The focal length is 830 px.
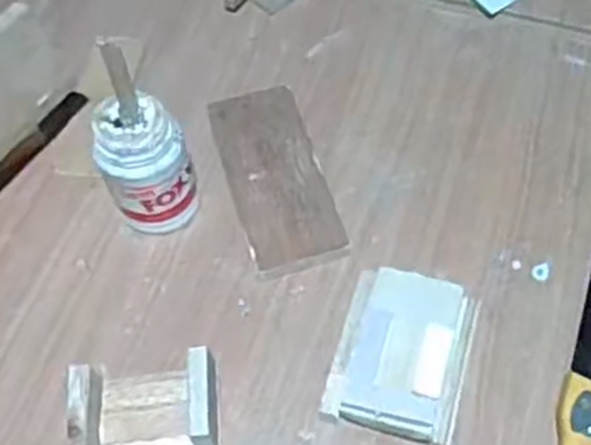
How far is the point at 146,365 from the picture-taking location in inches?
29.62

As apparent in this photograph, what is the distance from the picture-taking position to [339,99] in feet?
2.91

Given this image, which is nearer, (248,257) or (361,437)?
(361,437)

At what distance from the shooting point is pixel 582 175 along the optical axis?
81.7cm

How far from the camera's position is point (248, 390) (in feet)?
2.41

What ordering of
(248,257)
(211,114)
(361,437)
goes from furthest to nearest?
(211,114) → (248,257) → (361,437)

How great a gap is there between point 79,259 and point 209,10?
329 millimetres

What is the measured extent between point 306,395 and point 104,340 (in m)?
0.19

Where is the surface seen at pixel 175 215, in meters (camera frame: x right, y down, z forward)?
(-0.112, -0.006, 0.802)

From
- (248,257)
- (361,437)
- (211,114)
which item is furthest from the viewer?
(211,114)

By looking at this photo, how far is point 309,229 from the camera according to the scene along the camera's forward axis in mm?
797

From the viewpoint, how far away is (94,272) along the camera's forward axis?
0.81 meters

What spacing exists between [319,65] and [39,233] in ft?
1.10

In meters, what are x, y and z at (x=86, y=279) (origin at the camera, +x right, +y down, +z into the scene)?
(-0.194, 0.054, 0.804)

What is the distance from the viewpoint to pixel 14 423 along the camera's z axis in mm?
735

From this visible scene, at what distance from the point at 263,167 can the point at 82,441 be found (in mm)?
309

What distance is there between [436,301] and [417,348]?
54 mm

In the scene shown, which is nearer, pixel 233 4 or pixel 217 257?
pixel 217 257

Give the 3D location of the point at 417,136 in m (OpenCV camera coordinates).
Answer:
(0.127, -0.089, 0.860)

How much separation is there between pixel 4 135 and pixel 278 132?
253 mm

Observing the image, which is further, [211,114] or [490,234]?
[211,114]

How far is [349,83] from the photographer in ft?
2.95

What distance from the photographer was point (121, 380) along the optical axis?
2.448 ft
